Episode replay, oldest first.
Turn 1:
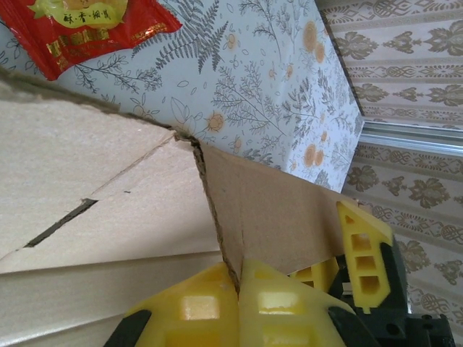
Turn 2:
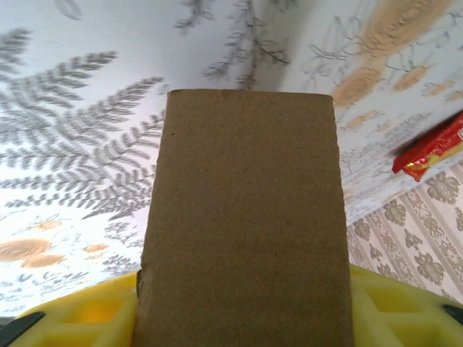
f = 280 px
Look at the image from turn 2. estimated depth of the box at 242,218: 2.8 inches
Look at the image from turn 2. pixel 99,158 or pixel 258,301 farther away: pixel 99,158
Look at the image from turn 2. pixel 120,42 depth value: 3.2 inches
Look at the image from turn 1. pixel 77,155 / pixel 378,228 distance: 6.8 inches
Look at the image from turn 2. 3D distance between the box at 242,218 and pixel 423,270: 28.4 inches
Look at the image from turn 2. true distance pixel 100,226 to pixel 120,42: 5.8 inches
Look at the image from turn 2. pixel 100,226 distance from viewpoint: 7.6 inches
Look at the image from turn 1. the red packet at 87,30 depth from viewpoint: 6.4 inches
